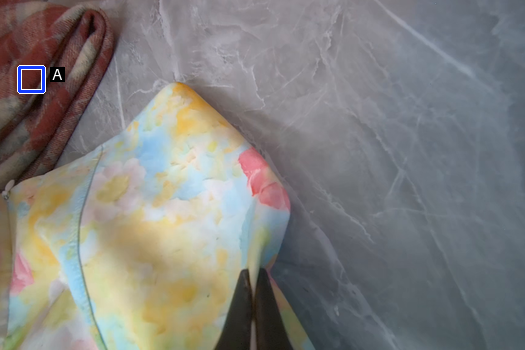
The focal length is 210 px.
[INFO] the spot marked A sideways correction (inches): left by 8.5
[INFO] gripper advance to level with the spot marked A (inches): 6.1
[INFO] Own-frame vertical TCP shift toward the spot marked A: up
